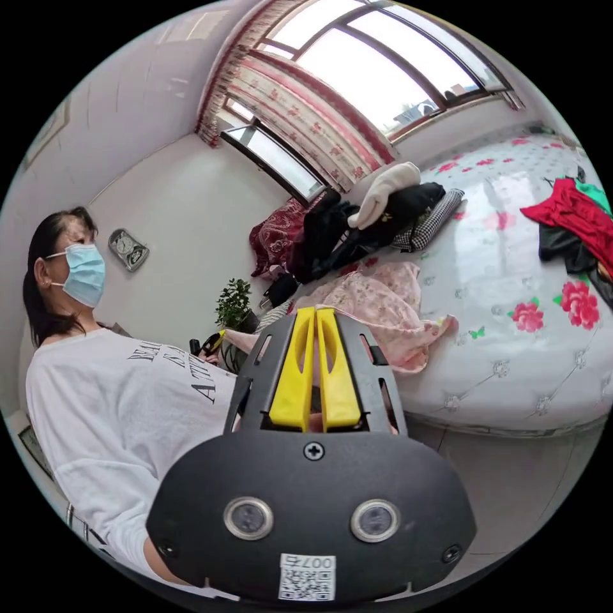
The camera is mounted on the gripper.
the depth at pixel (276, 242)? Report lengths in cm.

172.9 centimeters.

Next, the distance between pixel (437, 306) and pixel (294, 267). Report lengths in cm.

98.6 centimeters.

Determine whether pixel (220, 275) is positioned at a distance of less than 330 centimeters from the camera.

Yes.

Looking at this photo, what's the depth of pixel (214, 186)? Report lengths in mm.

1737 millimeters.

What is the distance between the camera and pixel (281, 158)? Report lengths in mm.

1847 millimeters.

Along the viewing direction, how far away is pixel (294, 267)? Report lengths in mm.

1235 millimeters.

